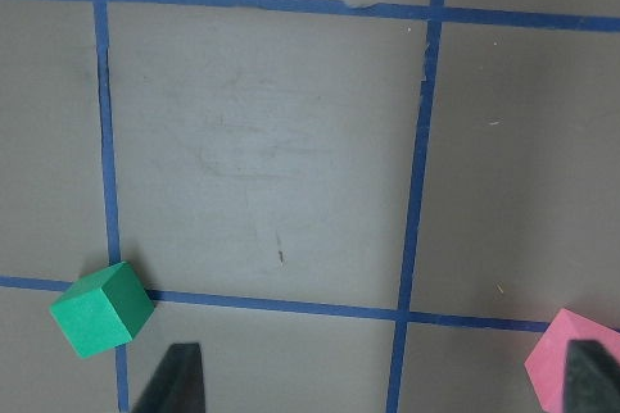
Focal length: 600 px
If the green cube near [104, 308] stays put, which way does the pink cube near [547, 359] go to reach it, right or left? Left
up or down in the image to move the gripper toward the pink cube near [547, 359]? Down
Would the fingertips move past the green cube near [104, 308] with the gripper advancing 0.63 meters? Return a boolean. True
